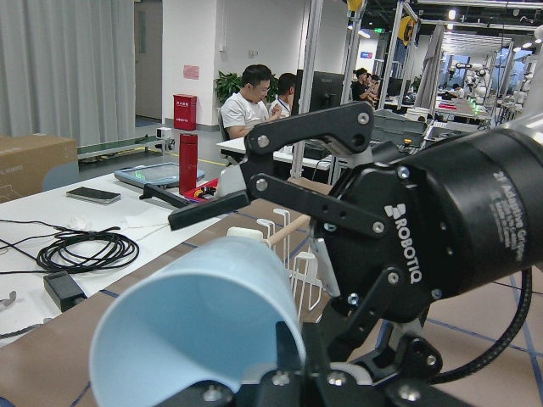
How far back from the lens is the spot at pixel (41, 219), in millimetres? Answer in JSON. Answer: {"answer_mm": 1114}
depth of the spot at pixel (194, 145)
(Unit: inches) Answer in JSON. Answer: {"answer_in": 54.3}
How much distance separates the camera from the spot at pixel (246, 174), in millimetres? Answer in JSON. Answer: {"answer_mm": 182}
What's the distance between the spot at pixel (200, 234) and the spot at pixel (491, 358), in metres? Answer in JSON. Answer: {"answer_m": 0.789}
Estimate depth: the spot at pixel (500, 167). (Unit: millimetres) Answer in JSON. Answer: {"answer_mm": 178}
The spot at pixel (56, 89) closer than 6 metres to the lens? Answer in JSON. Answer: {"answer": true}
